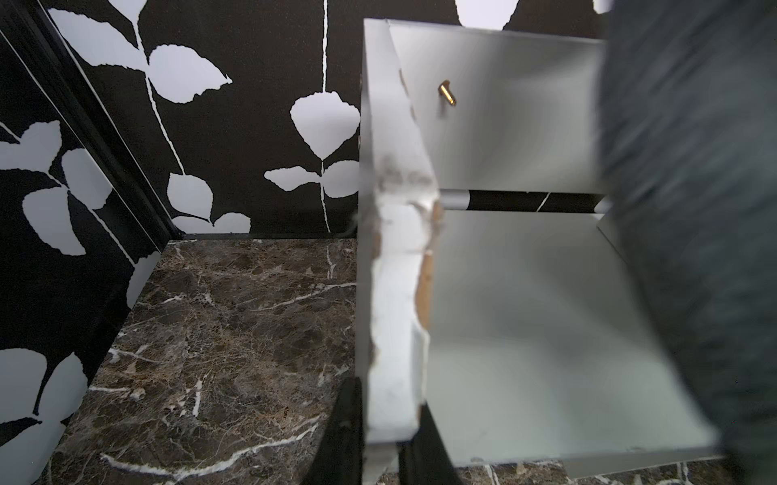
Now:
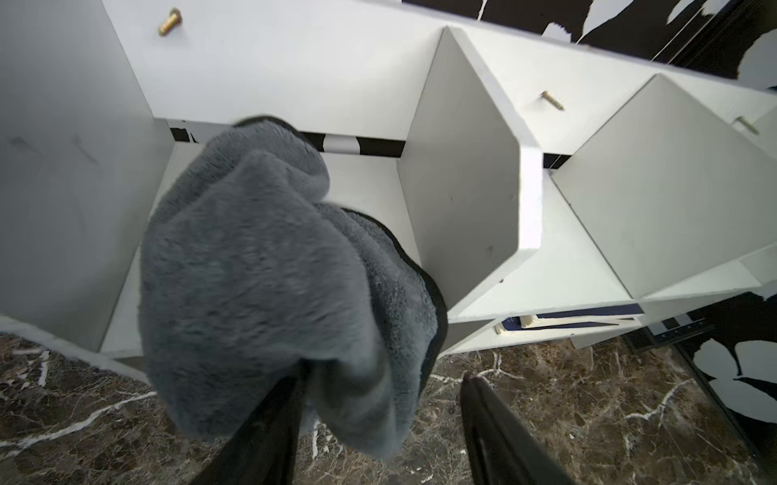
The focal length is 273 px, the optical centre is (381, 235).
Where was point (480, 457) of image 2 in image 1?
on the gripper
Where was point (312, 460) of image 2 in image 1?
out of view
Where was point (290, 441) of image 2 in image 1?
on the gripper
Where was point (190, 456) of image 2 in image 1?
out of view
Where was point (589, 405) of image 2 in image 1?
out of view
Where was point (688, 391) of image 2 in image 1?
out of view
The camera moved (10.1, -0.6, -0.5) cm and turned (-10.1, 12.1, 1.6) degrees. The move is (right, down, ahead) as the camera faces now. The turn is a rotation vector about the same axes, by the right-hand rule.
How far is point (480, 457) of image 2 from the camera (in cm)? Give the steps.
Same point in image 1: it moves with the camera, so can't triangulate
Depth by eye: about 6.3 cm
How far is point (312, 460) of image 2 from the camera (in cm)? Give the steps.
Same point in image 1: out of view, so can't triangulate
Depth by eye: about 32.6 cm
